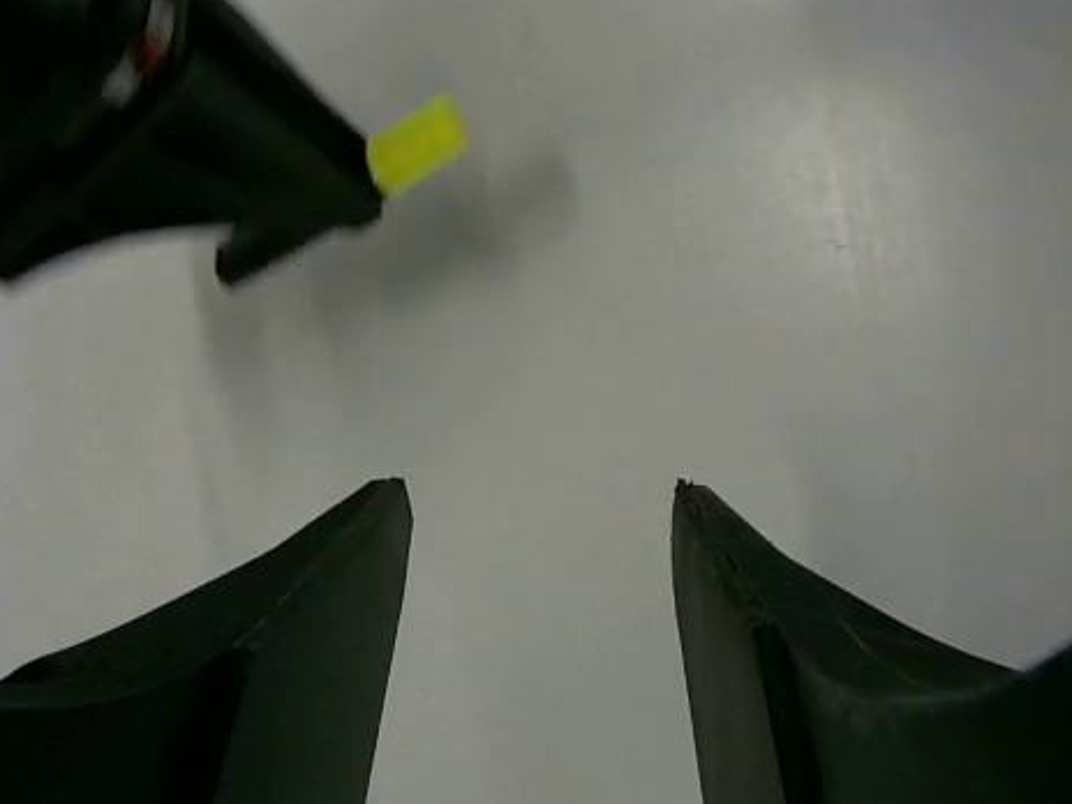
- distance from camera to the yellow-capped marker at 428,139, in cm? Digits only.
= 30.4
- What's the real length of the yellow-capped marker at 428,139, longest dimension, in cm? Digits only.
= 3.6
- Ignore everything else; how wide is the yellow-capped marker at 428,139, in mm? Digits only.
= 20
